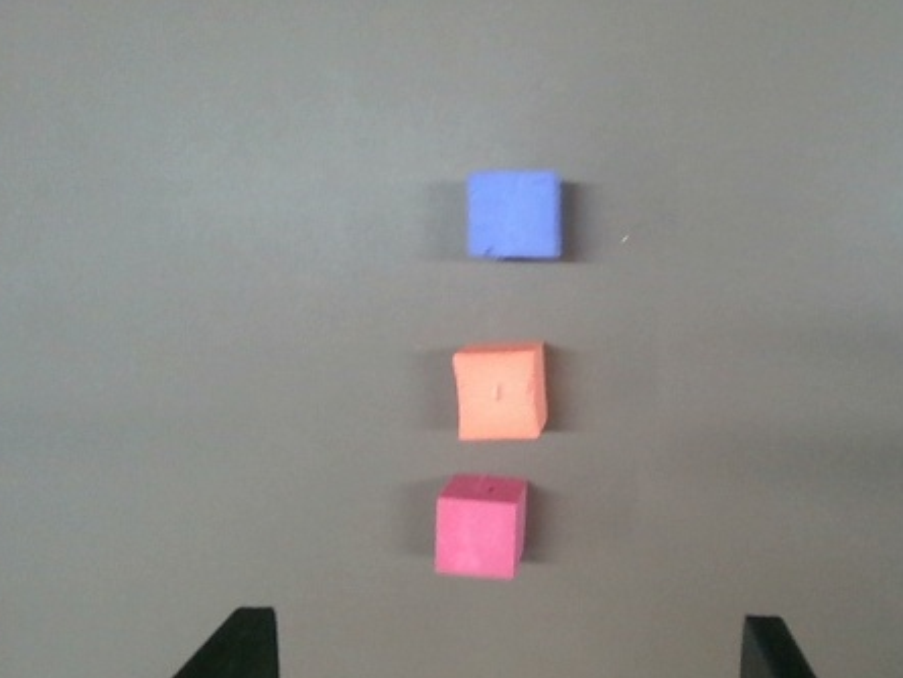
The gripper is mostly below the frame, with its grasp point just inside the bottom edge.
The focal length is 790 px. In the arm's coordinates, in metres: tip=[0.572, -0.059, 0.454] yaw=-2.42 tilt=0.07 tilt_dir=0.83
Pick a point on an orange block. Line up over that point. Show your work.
Orange block: pixel (498, 374)
Spot straight below the gripper: (591, 384)
Gap right in the image ≈ -0.065 m
Gap up in the image ≈ 0.014 m
Image right, in the arm's axes = (cos(yaw), sin(yaw)) = (cos(-2.42), sin(-2.42)) = (-0.751, -0.661)
Image up, in the arm's axes = (-sin(yaw), cos(yaw)) = (0.661, -0.751)
Move = gap right × image right + gap up × image up = -0.065 × (-0.751, -0.661) + 0.014 × (0.661, -0.751) = (0.058, 0.032) m
Goal = tip + move = (0.572, -0.059) + (0.058, 0.032) = (0.630, -0.027) m
Distance to move = √(0.058² + 0.032²) = 0.066 m
Lined up before the move (within 0.02 m)? 0.066 ≥ 0.02, so no
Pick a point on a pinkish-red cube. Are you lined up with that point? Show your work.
Pinkish-red cube: pixel (479, 506)
Spot straight below the gripper: (591, 384)
Gap right in the image ≈ -0.082 m
Gap up in the image ≈ -0.084 m
Image right, in the arm's axes = (cos(yaw), sin(yaw)) = (cos(-2.42), sin(-2.42)) = (-0.751, -0.661)
Image up, in the arm's axes = (-sin(yaw), cos(yaw)) = (0.661, -0.751)
Move = gap right × image right + gap up × image up = -0.082 × (-0.751, -0.661) + (-0.084) × (0.661, -0.751) = (0.006, 0.117) m
Goal = tip + move = (0.572, -0.059) + (0.006, 0.117) = (0.578, 0.058) m
Distance to move = √(0.006² + 0.117²) = 0.117 m
Lined up (within 0.02 m)? 0.117 ≥ 0.02, so no
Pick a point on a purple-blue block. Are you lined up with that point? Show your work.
Purple-blue block: pixel (516, 206)
Spot straight below the gripper: (591, 384)
Gap right in the image ≈ -0.047 m
Gap up in the image ≈ 0.133 m
Image right, in the arm's axes = (cos(yaw), sin(yaw)) = (cos(-2.42), sin(-2.42)) = (-0.751, -0.661)
Image up, in the arm's axes = (-sin(yaw), cos(yaw)) = (0.661, -0.751)
Move = gap right × image right + gap up × image up = -0.047 × (-0.751, -0.661) + 0.133 × (0.661, -0.751) = (0.123, -0.069) m
Goal = tip + move = (0.572, -0.059) + (0.123, -0.069) = (0.695, -0.128) m
Distance to move = √(0.123² + (-0.069)²) = 0.141 m
Lined up (within 0.02 m)? 0.141 ≥ 0.02, so no
